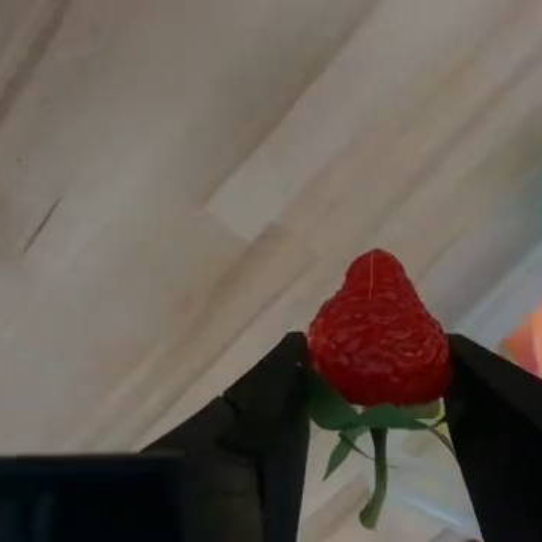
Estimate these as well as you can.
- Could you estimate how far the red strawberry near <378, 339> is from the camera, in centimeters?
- That's 8.8 cm.
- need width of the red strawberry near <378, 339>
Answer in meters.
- Around 0.023 m across.
